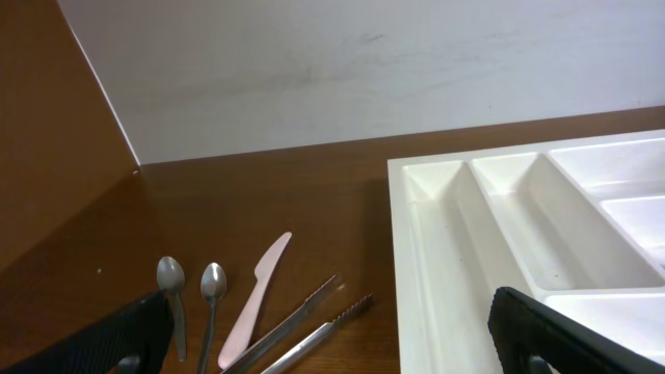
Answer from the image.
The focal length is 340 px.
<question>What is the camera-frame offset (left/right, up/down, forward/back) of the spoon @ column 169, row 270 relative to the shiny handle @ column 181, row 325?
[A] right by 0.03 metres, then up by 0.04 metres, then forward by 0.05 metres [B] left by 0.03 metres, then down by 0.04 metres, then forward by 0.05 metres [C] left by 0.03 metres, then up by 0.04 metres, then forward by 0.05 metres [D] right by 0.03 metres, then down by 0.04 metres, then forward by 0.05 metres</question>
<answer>C</answer>
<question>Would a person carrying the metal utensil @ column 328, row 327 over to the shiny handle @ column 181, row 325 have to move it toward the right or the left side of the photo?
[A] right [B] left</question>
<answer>B</answer>
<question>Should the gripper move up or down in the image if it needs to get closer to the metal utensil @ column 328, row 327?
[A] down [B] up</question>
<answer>A</answer>
